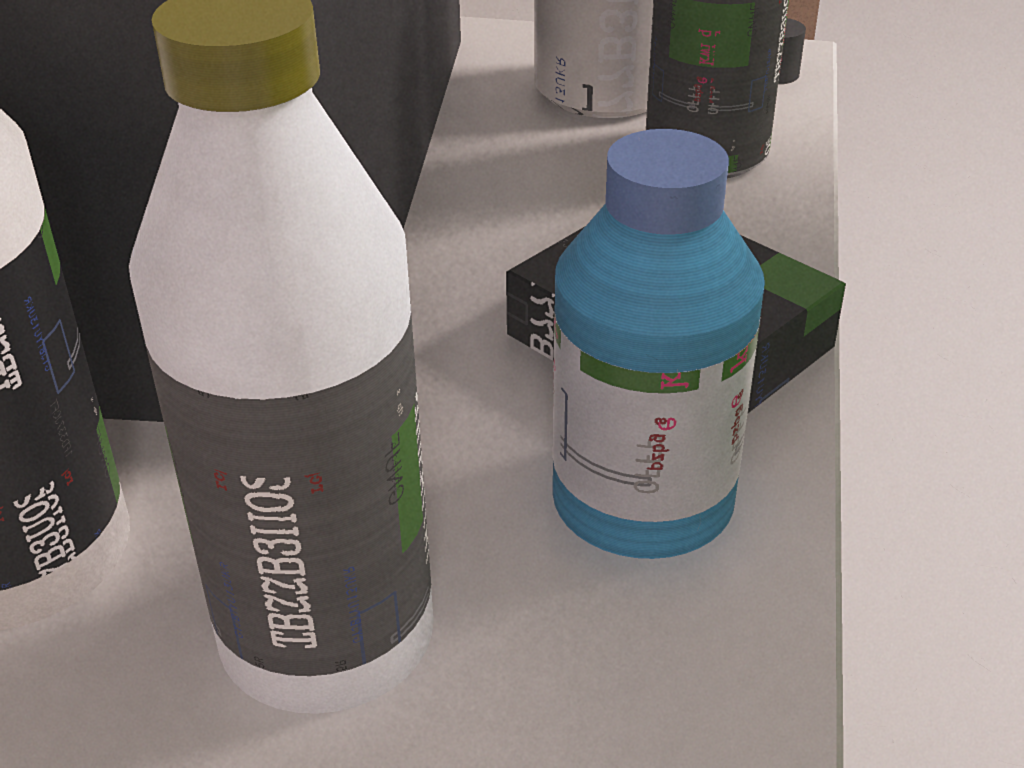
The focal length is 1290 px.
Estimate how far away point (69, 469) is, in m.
0.340
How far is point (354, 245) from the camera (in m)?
0.260
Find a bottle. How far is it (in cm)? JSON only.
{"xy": [284, 365], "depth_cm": 26.0}
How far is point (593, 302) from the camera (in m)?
0.327
